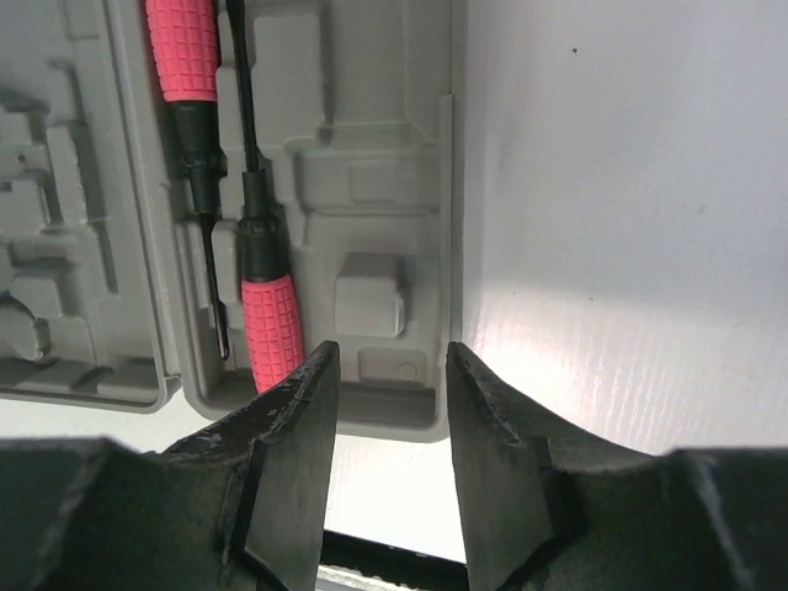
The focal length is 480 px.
Of two statements, 'the thin screwdriver at (181, 25) is left of the centre' and 'the thin screwdriver at (181, 25) is right of the centre', which is false, the second or the first?
a. the second
b. the first
Answer: a
In an upside-down mirrored copy of this picture, flipped only top to bottom, which half holds the thin screwdriver at (181, 25): right or left?
a. left
b. right
Answer: a
